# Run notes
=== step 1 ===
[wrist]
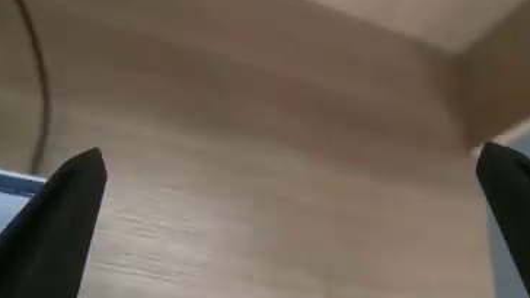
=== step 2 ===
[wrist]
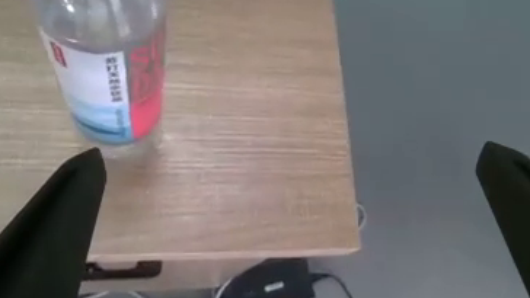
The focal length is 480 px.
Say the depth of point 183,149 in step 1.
43.7 cm
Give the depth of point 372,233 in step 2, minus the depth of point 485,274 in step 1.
60.7 cm
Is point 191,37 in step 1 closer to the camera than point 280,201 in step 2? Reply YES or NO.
NO
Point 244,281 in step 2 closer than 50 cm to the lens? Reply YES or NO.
NO
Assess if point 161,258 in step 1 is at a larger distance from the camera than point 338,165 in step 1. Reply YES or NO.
NO
